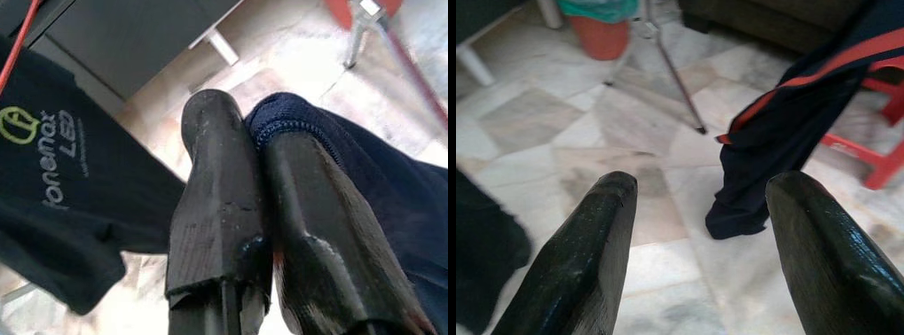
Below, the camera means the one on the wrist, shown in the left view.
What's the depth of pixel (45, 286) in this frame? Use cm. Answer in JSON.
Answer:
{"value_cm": 49.6}
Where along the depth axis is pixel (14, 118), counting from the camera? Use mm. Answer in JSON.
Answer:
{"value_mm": 503}
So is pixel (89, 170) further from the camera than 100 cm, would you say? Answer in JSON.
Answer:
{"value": false}
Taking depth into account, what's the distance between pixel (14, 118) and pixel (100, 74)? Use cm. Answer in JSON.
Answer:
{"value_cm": 46.5}
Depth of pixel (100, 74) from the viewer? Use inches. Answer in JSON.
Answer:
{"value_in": 36.7}
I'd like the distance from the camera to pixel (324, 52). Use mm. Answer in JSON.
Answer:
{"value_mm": 999}
